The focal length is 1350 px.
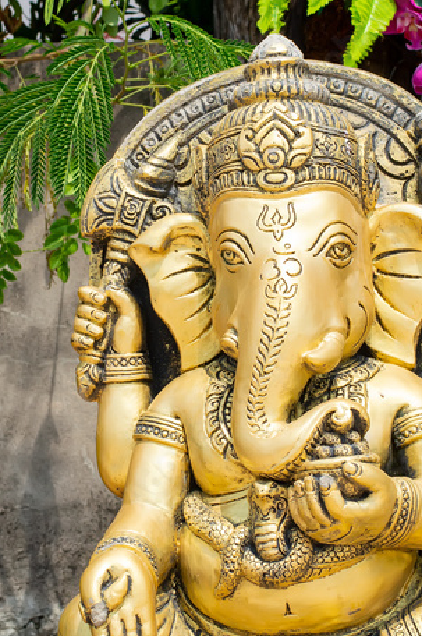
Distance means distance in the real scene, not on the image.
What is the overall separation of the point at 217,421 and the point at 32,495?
1.08 m

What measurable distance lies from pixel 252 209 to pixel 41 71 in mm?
1185

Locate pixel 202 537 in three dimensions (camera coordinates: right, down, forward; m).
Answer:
(-0.01, 0.28, 1.76)

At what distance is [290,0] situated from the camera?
2.56 metres

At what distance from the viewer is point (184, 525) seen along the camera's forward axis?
178 cm

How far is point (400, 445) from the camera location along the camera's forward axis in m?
1.76

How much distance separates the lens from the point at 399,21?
2323mm

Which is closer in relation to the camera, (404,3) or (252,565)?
(252,565)

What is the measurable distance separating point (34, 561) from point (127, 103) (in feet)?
3.10

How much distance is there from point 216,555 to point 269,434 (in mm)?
180

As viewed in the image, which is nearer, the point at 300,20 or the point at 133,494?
the point at 133,494

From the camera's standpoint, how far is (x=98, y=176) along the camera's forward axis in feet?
6.41

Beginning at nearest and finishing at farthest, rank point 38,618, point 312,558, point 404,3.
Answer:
1. point 312,558
2. point 404,3
3. point 38,618

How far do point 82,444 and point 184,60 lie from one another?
0.85 meters

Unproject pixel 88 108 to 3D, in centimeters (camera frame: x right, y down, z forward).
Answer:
(-21, -36, 232)

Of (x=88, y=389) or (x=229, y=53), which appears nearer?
(x=88, y=389)

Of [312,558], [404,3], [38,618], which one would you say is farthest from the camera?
[38,618]

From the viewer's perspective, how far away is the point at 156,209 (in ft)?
6.36

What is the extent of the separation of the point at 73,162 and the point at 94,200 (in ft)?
1.12

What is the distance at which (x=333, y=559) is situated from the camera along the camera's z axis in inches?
66.6

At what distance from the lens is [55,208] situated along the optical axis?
94.8 inches

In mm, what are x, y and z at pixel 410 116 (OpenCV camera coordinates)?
(286, -289, 1927)

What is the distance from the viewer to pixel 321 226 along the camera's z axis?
1.76 meters
